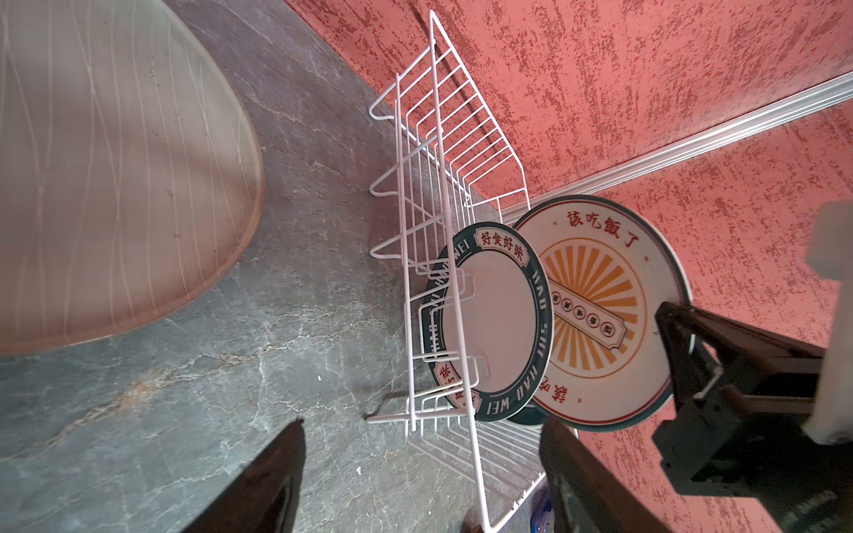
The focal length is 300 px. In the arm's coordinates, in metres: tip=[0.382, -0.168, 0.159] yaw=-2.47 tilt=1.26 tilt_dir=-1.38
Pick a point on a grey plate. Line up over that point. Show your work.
Grey plate: at (116, 161)
Going straight down, the gripper lands at: (206, 442)
Error right in the picture ≈ -0.091 m
Error up in the picture ≈ 0.121 m
Picture right, in the arm's axes = (cos(yaw), sin(yaw)) = (cos(-2.47), sin(-2.47)) = (-0.783, -0.622)
Picture up, in the arm's axes = (-sin(yaw), cos(yaw)) = (0.622, -0.783)
Move = error right · picture right + error up · picture up = -0.091 · (-0.783, -0.622) + 0.121 · (0.622, -0.783) = (0.147, -0.038) m
Target = tip + move = (0.382, -0.168) + (0.147, -0.038) = (0.529, -0.206) m
Length of the move = √(0.147² + (-0.038)²) = 0.152 m
Lined up before the move (within 0.02 m)? 0.152 ≥ 0.02, so no
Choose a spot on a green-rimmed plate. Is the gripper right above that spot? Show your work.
Green-rimmed plate: at (493, 323)
Going straight down, the gripper lands at: (206, 442)
Error right in the picture ≈ 0.181 m
Error up in the picture ≈ 0.098 m
Picture right, in the arm's axes = (cos(yaw), sin(yaw)) = (cos(-2.47), sin(-2.47)) = (-0.783, -0.622)
Picture up, in the arm's axes = (-sin(yaw), cos(yaw)) = (0.622, -0.783)
Move = error right · picture right + error up · picture up = 0.181 · (-0.783, -0.622) + 0.098 · (0.622, -0.783) = (-0.081, -0.189) m
Target = tip + move = (0.382, -0.168) + (-0.081, -0.189) = (0.301, -0.357) m
Length of the move = √((-0.081)² + (-0.189)²) = 0.206 m
Lined up (within 0.02 m)? 0.206 ≥ 0.02, so no
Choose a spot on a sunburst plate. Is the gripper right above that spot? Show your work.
Sunburst plate: at (595, 318)
Going straight down, the gripper lands at: (206, 442)
Error right in the picture ≈ 0.211 m
Error up in the picture ≈ 0.094 m
Picture right, in the arm's axes = (cos(yaw), sin(yaw)) = (cos(-2.47), sin(-2.47)) = (-0.783, -0.622)
Picture up, in the arm's axes = (-sin(yaw), cos(yaw)) = (0.622, -0.783)
Move = error right · picture right + error up · picture up = 0.211 · (-0.783, -0.622) + 0.094 · (0.622, -0.783) = (-0.107, -0.205) m
Target = tip + move = (0.382, -0.168) + (-0.107, -0.205) = (0.275, -0.373) m
Length of the move = √((-0.107)² + (-0.205)²) = 0.231 m
Lined up (within 0.02 m)? 0.231 ≥ 0.02, so no
